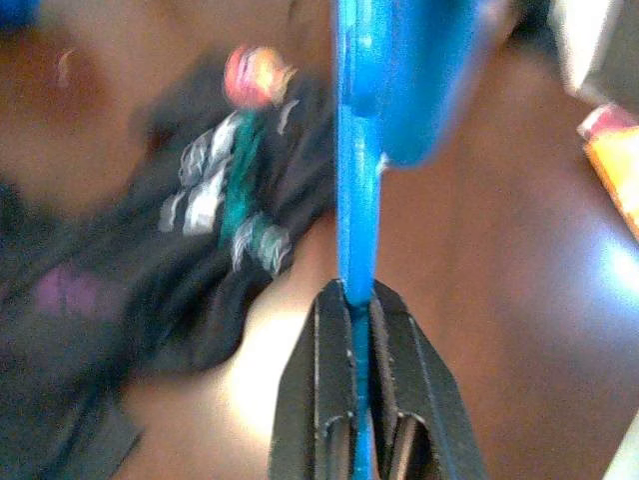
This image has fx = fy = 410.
The surface at (317, 461) or the surface at (253, 153), which one's closer?
surface at (317, 461)
Which one is deeper in the image, the surface at (200, 221) or the surface at (363, 288)?
surface at (200, 221)
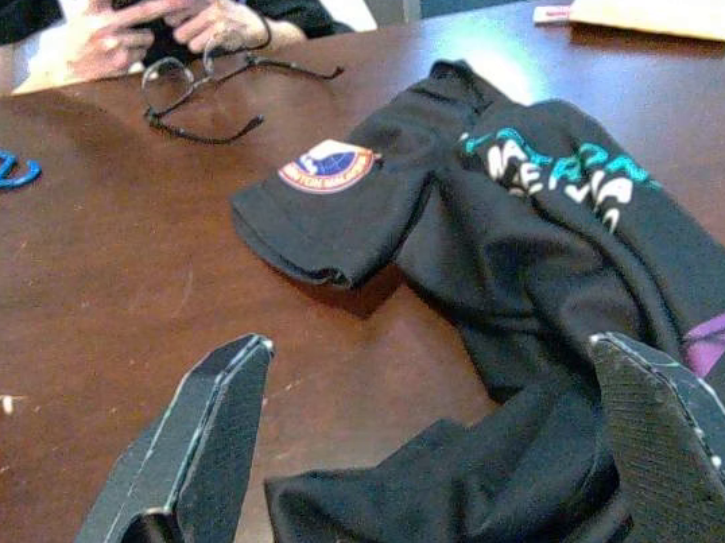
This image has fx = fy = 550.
The surface at (263, 148) or the surface at (212, 460), which one's closer?
surface at (212, 460)
Which one is deeper in the image, the surface at (12, 4) or the surface at (311, 103)?
surface at (12, 4)
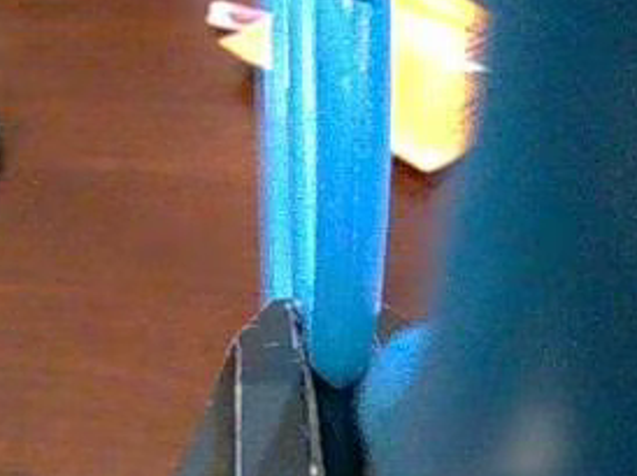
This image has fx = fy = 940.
The surface at (356, 391) or the surface at (600, 412), which one's closer?
surface at (600, 412)
Which one is deeper in the image, the surface at (94, 430) or the surface at (252, 374)?
surface at (94, 430)
